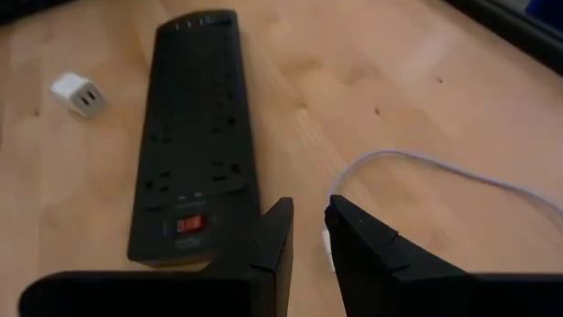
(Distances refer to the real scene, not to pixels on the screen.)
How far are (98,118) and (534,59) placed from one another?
435 millimetres

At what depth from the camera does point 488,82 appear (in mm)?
267

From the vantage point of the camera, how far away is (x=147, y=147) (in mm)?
246

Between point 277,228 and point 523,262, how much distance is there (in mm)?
195

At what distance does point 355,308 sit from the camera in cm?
7.7

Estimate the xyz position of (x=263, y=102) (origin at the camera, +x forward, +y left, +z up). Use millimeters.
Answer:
(291, 18, 54)

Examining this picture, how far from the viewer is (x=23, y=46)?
40.4cm

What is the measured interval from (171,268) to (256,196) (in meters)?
0.076

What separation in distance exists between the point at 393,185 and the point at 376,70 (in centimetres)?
12.7

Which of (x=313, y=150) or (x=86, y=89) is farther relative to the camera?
(x=86, y=89)

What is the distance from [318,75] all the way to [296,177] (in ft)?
0.387

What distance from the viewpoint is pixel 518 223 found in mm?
199

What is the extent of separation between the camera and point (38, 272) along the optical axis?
0.231 metres

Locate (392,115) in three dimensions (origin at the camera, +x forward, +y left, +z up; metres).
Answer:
(0.262, -0.098, 0.038)

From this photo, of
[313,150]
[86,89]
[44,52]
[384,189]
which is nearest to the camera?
[384,189]

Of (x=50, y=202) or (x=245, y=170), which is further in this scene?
(x=50, y=202)

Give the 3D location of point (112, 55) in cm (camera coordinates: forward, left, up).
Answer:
(36.7, 21.1, 12.8)

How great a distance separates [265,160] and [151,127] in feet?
0.339

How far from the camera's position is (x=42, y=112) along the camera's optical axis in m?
0.329

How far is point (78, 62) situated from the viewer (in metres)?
0.369

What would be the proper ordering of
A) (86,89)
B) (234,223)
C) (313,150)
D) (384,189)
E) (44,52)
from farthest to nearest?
(44,52) > (86,89) > (313,150) > (384,189) > (234,223)

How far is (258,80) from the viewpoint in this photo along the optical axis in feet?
1.011

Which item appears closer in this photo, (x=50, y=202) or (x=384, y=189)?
(x=384, y=189)
